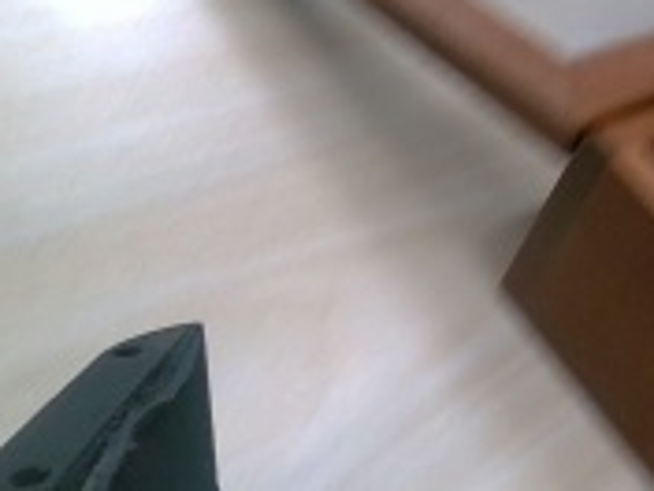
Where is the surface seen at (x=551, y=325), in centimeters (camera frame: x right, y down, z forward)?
(4.8, 1.7, 16.8)

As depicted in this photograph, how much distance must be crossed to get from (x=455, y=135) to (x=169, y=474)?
15.0 cm

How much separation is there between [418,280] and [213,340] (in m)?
0.048

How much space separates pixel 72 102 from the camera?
0.635ft

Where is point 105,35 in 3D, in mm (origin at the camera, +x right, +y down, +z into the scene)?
(-53, -51, 210)

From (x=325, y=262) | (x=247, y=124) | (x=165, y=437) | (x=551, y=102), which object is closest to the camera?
(x=165, y=437)

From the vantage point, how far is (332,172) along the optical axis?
0.640 ft

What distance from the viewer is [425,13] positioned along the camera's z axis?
17.8 centimetres

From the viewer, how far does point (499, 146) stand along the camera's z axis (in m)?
0.212

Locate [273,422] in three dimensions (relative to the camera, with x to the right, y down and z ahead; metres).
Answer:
(-0.010, 0.034, 0.152)

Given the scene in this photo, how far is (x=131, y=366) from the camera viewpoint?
0.276 feet

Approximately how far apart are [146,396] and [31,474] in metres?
0.015

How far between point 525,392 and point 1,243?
0.110 m

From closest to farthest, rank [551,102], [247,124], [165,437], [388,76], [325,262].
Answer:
[165,437]
[551,102]
[325,262]
[247,124]
[388,76]

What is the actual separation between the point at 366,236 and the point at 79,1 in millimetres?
96

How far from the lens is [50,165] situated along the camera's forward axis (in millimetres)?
181

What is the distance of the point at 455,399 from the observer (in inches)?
6.38

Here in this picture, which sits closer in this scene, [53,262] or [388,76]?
[53,262]

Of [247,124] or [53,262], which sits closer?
[53,262]

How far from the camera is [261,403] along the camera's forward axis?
15.5 cm

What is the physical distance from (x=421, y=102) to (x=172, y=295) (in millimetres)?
90

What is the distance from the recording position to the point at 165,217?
0.178 meters
